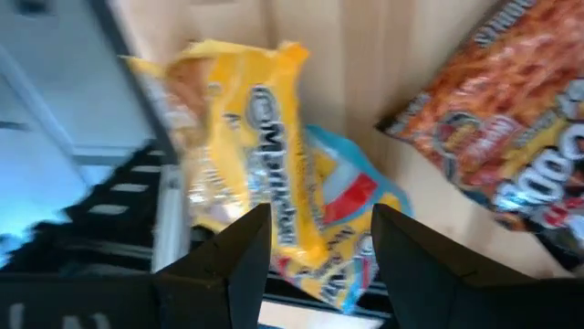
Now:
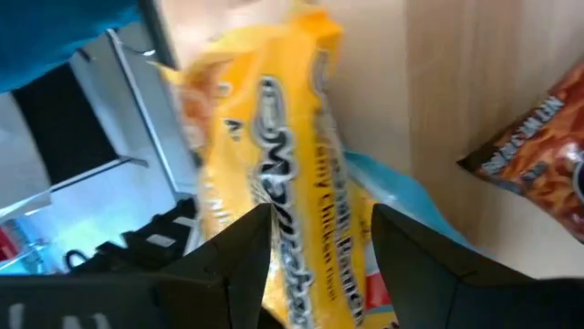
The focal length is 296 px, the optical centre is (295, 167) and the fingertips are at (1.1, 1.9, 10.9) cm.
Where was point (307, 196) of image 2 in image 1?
[293, 163]
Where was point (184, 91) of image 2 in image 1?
[164, 83]
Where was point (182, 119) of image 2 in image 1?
[163, 105]
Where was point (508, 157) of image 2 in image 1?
[402, 125]
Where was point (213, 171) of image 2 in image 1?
[210, 149]
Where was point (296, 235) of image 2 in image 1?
[286, 187]
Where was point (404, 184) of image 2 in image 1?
[344, 143]
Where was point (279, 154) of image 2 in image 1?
[274, 139]
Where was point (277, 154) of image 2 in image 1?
[272, 138]
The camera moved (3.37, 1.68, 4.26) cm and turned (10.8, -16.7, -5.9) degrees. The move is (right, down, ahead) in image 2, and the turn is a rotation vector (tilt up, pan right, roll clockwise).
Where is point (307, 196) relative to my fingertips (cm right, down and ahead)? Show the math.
In image 1: (293, 163)
Lens distortion: small
Corrected for the turn = (293, 163) rotated by (-10.8, 16.7, 5.9) degrees = (380, 225)
Disparity in x = 380 - 307 = 73 px
Pixels from centre = 380 - 295 = 85 px
Depth = (focal length * move right - pixels from centre * move ahead) / disparity = (296 * 3.37 - 85 * 4.26) / 73 = (997.52 - 362.1) / 73 = 635.42 / 73 = 8.7 cm
Right of the camera = (x - centre x) * depth / focal length = (307 - 295) * 8.7 / 296 = 0.4 cm
Down from the camera = (y - centre y) * depth / focal length = (196 - 167) * 8.7 / 296 = 0.9 cm
Offset = (right, down, depth) - fingertips = (0.4, 0.9, 8.7) - (1.1, 1.9, 10.9) = (-0.7, -1.0, -2.2) cm
Between the fingers? maybe
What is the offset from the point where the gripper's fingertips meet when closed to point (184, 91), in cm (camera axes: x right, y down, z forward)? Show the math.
In image 1: (164, 83)
Lens distortion: small
Corrected for the turn = (164, 83) rotated by (-10.8, 16.7, 5.9) degrees = (266, 138)
Disparity in x = 266 - 184 = 82 px
Pixels from centre = 266 - 295 = -29 px
Depth = (focal length * move right - pixels from centre * move ahead) / disparity = (296 * 3.37 - (-29) * 4.26) / 82 = (997.52 - (-123.54)) / 82 = 1121.06 / 82 = 13.7 cm
Right of the camera = (x - centre x) * depth / focal length = (184 - 295) * 13.7 / 296 = -5.1 cm
Down from the camera = (y - centre y) * depth / focal length = (91 - 167) * 13.7 / 296 = -3.5 cm
Offset = (right, down, depth) - fingertips = (-5.1, -3.5, 13.7) - (1.1, 1.9, 10.9) = (-6.2, -5.4, 2.8) cm
Between the fingers? no
